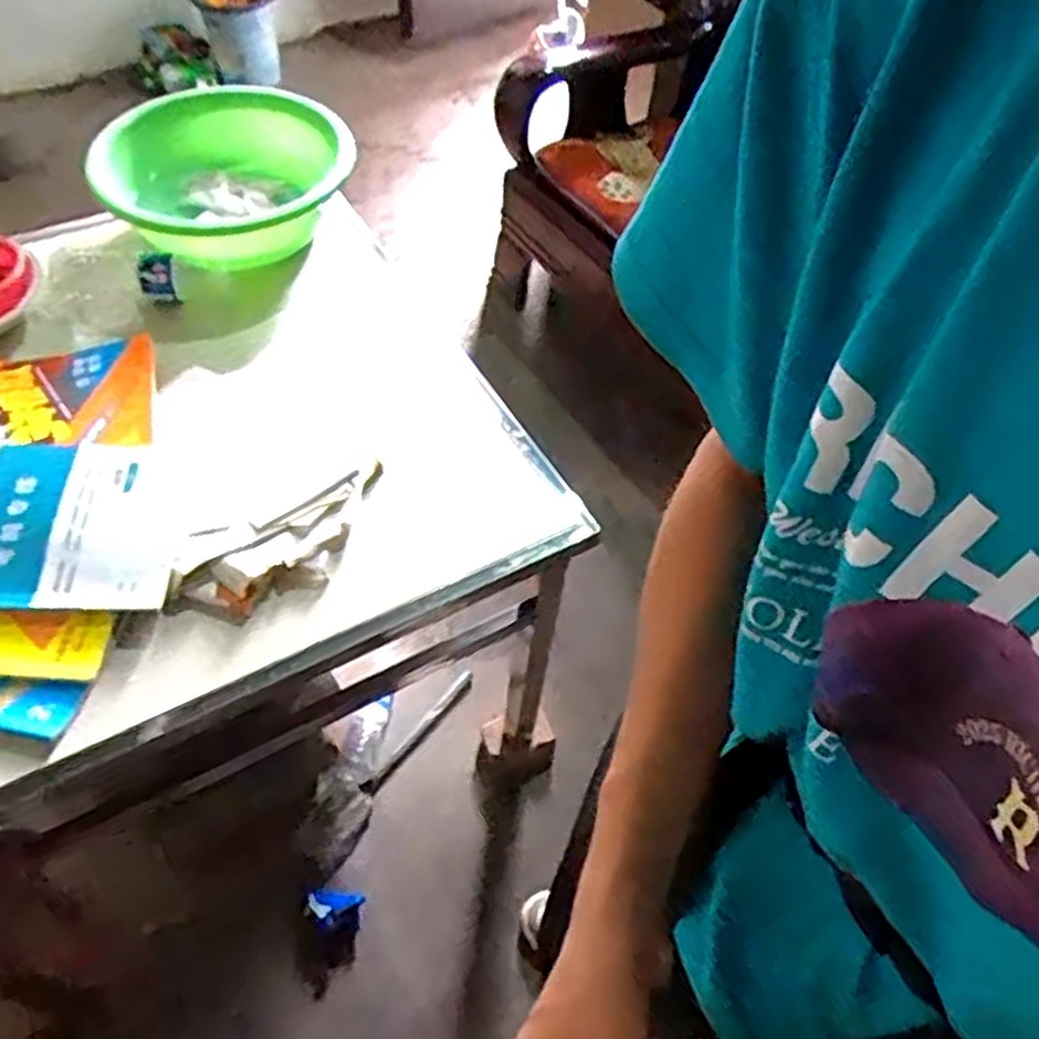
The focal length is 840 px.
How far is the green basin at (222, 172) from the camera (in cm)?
117.0
